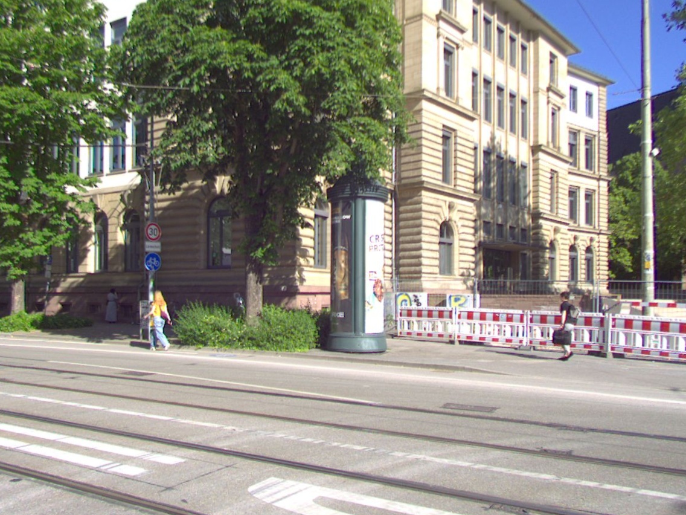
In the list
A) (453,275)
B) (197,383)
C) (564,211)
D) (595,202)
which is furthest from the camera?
(595,202)

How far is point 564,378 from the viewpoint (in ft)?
40.8

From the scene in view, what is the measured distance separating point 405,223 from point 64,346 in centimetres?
1801

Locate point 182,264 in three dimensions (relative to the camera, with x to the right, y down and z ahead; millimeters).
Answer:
(-7076, 280, 25900)

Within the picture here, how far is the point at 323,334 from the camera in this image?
17.7 metres

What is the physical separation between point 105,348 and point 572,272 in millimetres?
42252

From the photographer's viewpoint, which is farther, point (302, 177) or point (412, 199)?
point (412, 199)

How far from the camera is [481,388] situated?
10263 millimetres

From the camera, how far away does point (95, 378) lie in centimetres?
1046

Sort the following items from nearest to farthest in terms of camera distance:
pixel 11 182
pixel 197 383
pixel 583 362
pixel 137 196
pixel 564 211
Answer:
pixel 197 383, pixel 583 362, pixel 11 182, pixel 137 196, pixel 564 211

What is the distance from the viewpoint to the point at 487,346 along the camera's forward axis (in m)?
18.7

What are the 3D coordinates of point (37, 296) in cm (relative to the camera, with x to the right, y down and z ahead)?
(-1642, 202, 3090)

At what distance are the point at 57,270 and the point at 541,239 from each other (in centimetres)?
3085

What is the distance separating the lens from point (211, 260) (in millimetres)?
26250

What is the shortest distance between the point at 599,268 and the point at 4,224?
46.0 m

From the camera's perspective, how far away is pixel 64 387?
9360 millimetres

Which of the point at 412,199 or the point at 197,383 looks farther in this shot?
the point at 412,199

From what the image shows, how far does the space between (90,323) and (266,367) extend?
604 inches

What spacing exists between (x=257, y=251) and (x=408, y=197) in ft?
50.4

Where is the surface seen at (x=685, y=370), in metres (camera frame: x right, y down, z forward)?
(7.94, 2.57, 14.79)

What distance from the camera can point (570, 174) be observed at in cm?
5049

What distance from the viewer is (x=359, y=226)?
1594cm

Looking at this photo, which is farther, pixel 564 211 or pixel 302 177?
pixel 564 211
